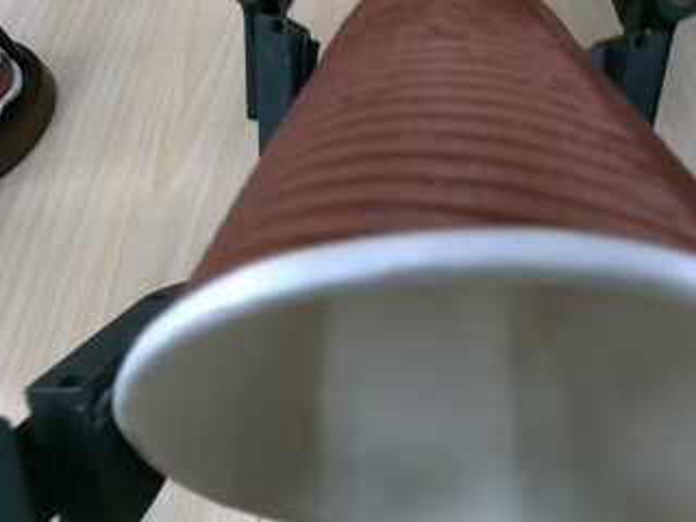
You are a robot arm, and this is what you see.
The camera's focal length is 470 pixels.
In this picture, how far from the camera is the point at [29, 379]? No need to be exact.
20 cm
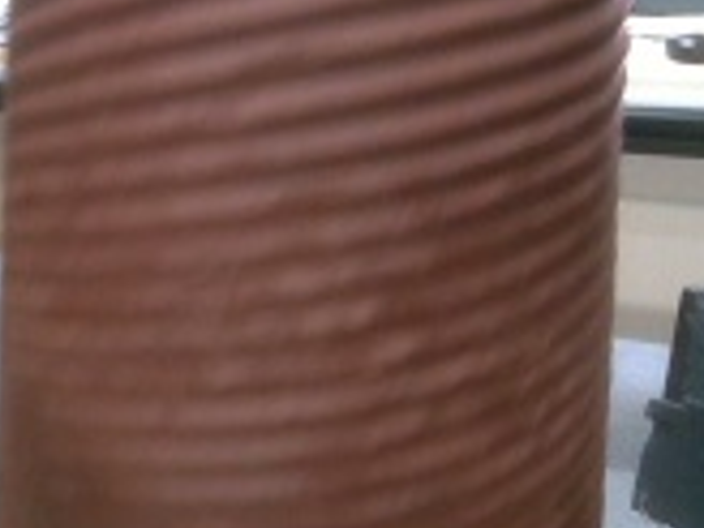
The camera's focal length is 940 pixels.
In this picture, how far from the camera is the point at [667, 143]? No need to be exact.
93 cm
